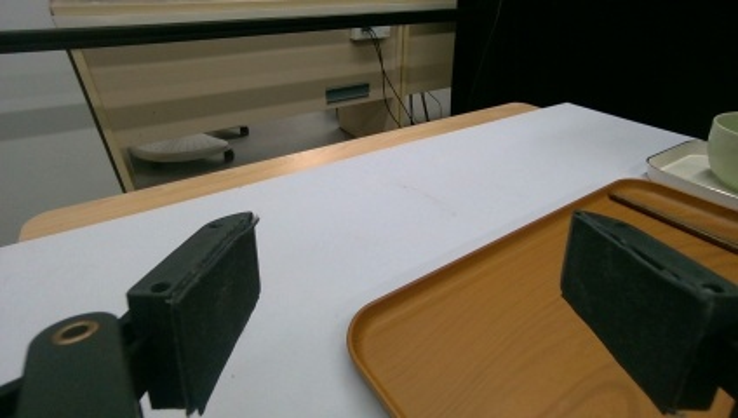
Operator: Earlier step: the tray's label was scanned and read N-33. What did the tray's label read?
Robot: The tray's label read N-33.
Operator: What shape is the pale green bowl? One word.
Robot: Round
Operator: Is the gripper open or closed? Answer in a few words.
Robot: It is open.
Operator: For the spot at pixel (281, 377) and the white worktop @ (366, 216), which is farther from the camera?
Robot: white worktop @ (366, 216)
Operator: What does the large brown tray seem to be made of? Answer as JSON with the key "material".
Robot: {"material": "wood"}
